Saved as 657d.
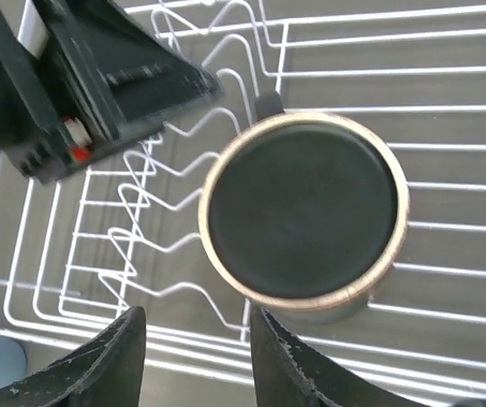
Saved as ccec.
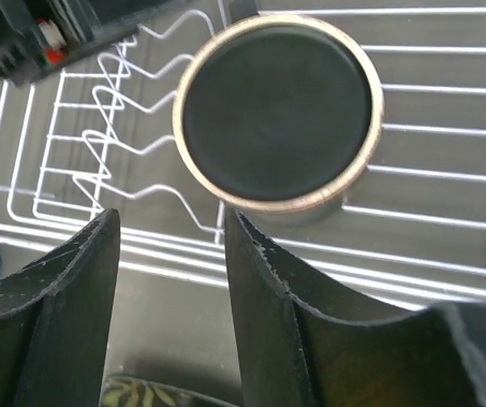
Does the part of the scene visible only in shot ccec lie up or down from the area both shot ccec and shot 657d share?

down

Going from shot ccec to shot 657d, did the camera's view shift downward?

no

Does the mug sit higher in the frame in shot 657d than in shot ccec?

no

